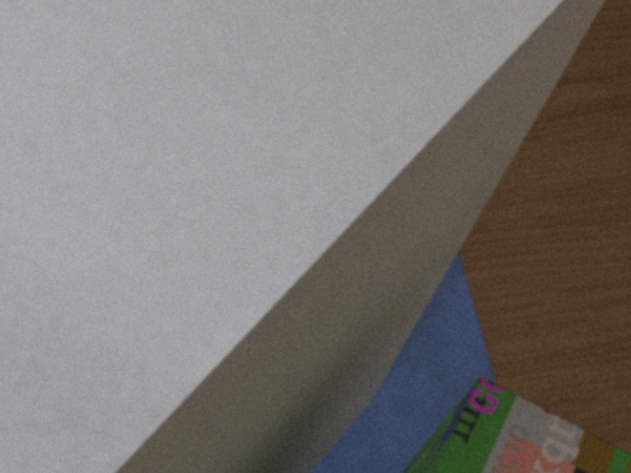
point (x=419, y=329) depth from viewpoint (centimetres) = 75.3
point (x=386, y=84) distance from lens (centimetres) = 28.3
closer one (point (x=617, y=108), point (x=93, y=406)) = point (x=93, y=406)
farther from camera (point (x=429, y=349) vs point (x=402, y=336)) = point (x=429, y=349)
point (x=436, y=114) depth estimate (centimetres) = 28.1
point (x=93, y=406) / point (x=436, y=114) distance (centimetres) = 10.5
